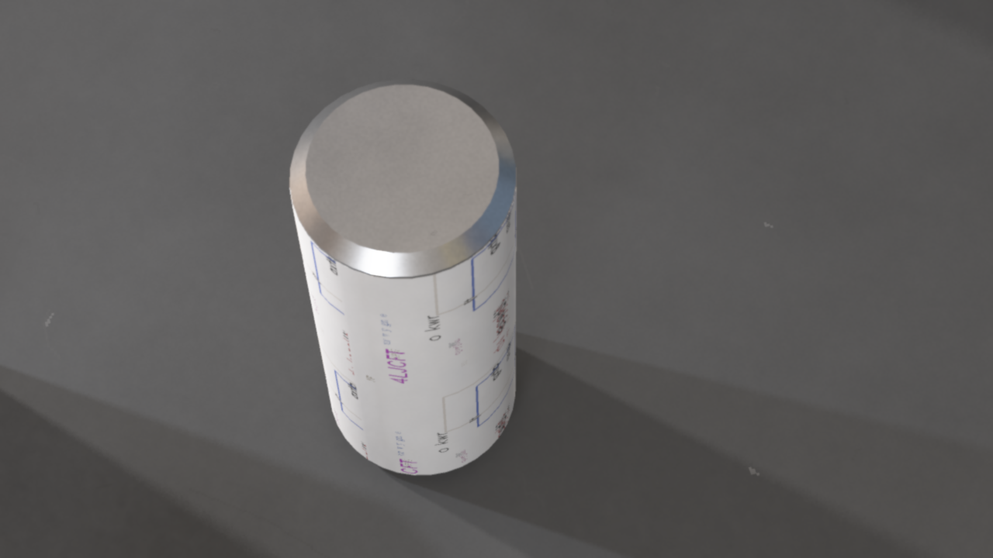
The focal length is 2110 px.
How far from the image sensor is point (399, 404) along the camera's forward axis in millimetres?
548

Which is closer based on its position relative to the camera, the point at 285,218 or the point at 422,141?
the point at 422,141

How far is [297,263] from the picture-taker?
0.628 m

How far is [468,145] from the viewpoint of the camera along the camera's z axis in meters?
0.491

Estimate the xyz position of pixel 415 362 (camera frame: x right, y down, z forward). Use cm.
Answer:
(-2.0, 2.1, 52.3)

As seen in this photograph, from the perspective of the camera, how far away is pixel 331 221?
1.583 feet

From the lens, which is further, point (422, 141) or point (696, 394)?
point (696, 394)

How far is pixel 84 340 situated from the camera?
2.025 feet

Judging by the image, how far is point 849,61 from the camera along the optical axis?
0.658 metres

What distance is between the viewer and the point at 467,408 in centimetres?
55.9

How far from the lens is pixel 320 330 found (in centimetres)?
54.1

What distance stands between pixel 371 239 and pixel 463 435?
0.356 ft

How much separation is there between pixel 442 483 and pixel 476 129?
140 mm

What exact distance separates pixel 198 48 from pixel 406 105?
0.184 m

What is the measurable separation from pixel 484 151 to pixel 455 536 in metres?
0.142

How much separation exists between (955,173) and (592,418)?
138 millimetres

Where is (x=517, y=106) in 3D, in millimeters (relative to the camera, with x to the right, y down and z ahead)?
(7, -53, 652)

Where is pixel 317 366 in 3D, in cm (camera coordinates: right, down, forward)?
(-5.2, 2.5, 61.3)

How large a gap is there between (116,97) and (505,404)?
6.55 inches

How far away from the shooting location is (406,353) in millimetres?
518
